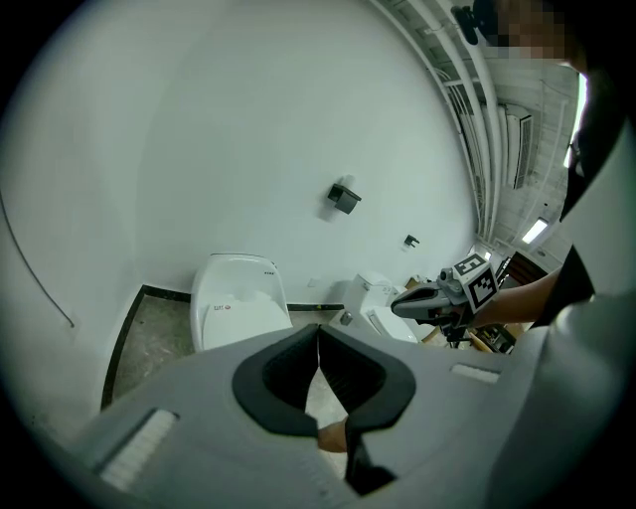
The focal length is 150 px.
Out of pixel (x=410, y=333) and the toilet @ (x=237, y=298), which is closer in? toilet @ (x=237, y=298)
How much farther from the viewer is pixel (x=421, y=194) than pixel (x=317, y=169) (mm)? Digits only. 486
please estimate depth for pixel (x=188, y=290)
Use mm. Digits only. 829
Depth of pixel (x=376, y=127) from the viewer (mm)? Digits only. 807
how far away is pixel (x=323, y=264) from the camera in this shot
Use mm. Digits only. 1209
